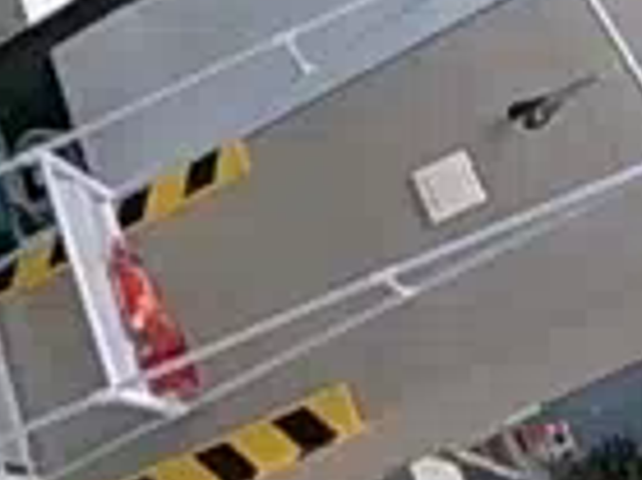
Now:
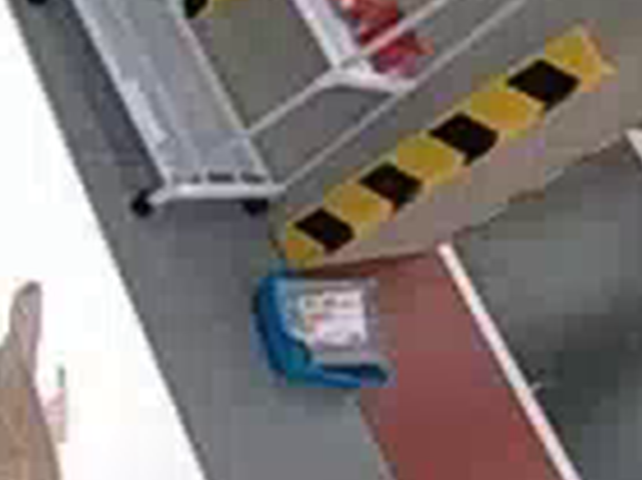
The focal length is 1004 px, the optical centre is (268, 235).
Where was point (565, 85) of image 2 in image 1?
[323, 435]
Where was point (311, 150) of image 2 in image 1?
[78, 451]
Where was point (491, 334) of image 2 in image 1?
out of view
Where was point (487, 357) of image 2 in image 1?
out of view
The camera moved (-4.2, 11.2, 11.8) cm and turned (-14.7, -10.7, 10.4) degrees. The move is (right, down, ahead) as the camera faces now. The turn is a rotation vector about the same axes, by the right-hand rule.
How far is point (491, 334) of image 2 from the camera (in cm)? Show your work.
Match in image 1: out of view, so can't triangulate
Estimated depth ≈ 292.4 cm
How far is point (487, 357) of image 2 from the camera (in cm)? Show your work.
Match in image 1: out of view, so can't triangulate
Estimated depth ≈ 282.6 cm
